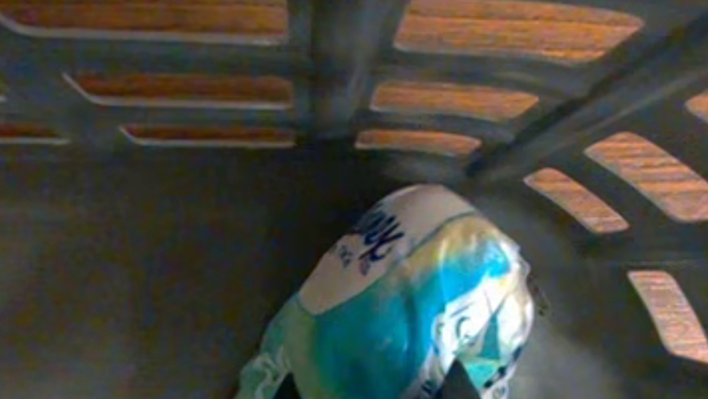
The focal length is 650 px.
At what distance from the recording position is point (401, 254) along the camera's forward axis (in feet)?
0.30

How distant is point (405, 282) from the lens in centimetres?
8.9

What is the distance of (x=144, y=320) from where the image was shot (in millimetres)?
147

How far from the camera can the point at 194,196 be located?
0.15m

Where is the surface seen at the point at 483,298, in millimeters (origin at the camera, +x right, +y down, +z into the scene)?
(19, 14, 93)

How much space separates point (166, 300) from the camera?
0.15 m

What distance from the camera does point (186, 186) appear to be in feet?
0.48

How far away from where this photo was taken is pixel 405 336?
0.09 m

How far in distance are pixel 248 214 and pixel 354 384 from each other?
0.07 metres

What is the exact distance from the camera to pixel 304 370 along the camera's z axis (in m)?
0.09

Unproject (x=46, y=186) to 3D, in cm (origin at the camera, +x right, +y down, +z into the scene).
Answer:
(-6.8, -0.3, 14.6)

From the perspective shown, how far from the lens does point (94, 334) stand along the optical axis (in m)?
0.15

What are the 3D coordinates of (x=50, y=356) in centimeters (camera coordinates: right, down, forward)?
(-6.6, 3.4, 14.6)
